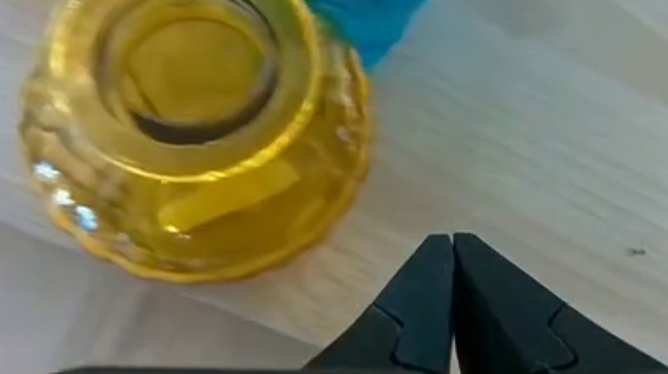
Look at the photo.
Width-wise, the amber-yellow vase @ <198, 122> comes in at 2 in.
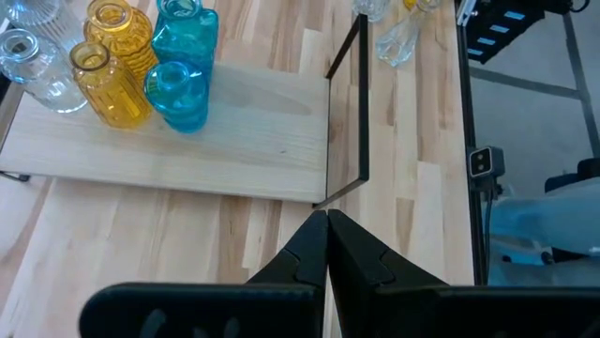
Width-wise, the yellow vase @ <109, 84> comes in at 2 in.
